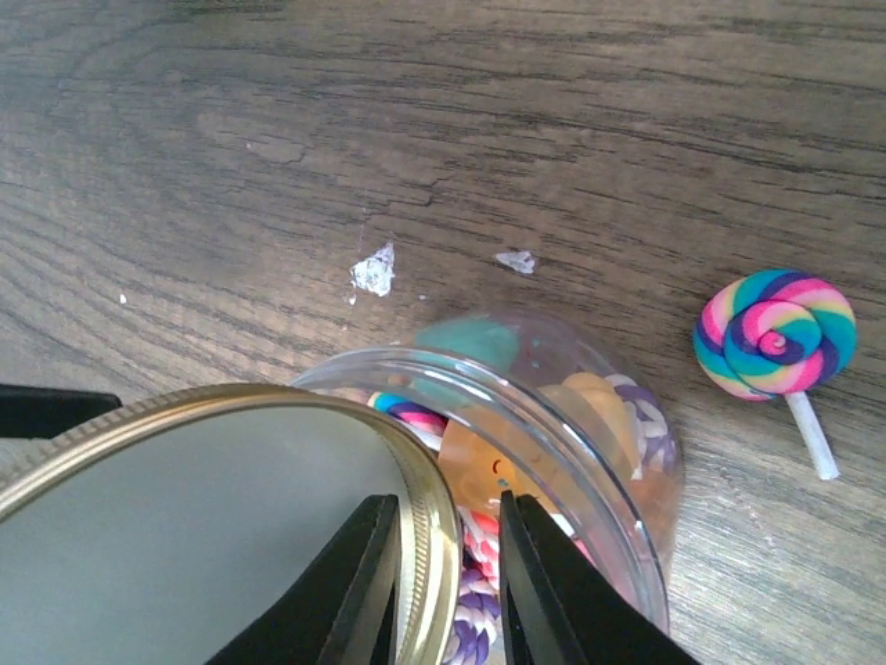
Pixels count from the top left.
After a 90-degree clockwise rotation of the image, is the jar at x=523, y=402 positioned below or above the lid at x=152, y=547?
Options: below | above
below
Exchanging the lid at x=152, y=547 with the jar at x=523, y=402, does the jar at x=523, y=402 travel toward the image's right or left side?
Options: right | left
left
